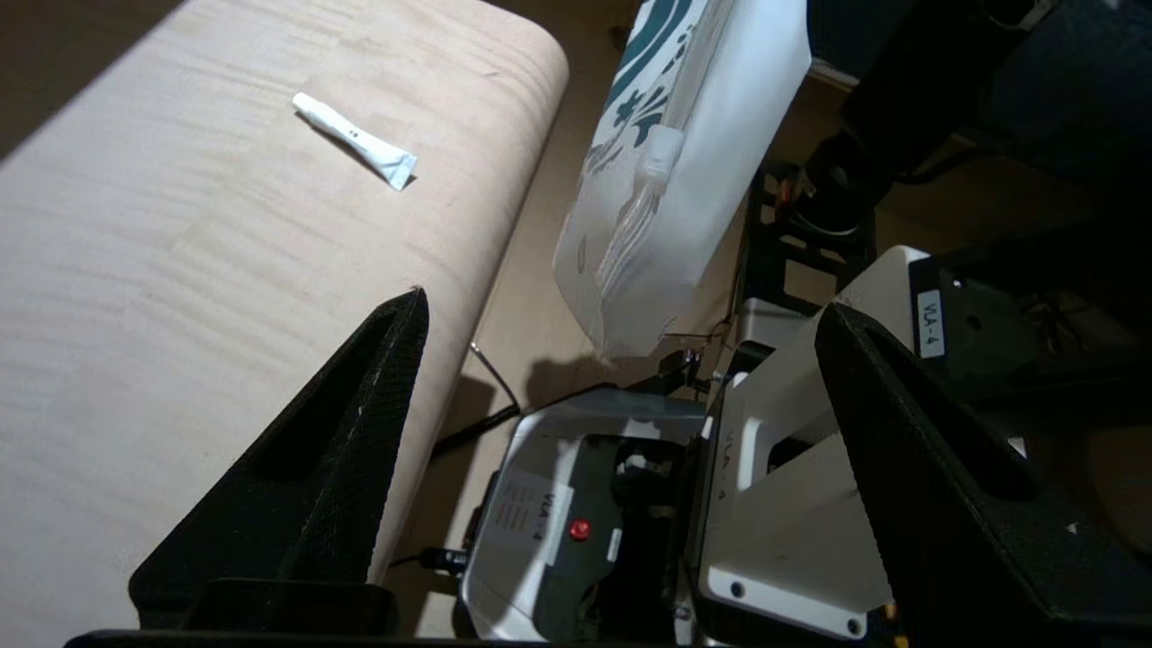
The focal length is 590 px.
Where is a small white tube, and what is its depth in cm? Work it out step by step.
Location: (354, 141)
Edges: (300, 92), (411, 178)
Apparent span = sqrt((411 - 300)**2 + (178 - 92)**2) = 140 px
Real span ~ 7.5 cm
Distance = focal length * real span / apparent span = 590 * 7.5 / 140 = 31.6 cm
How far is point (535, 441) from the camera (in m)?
0.79
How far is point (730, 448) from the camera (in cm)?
48.8
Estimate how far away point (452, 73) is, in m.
0.36
